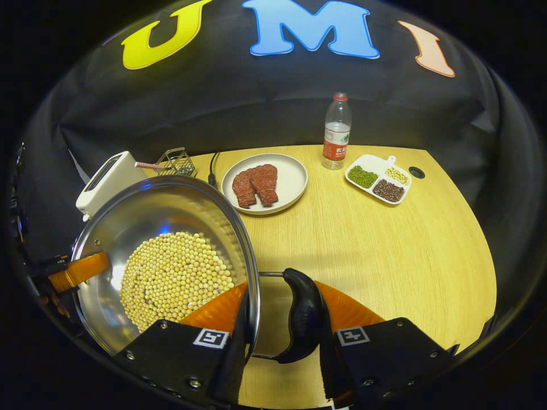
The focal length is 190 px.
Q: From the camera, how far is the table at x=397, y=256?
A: 26.5cm
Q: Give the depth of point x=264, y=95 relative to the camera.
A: 41.3cm
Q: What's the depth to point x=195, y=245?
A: 19.6cm
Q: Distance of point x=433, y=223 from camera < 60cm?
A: Yes
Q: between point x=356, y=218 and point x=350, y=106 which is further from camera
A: Point x=350, y=106
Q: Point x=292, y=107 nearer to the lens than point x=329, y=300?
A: No
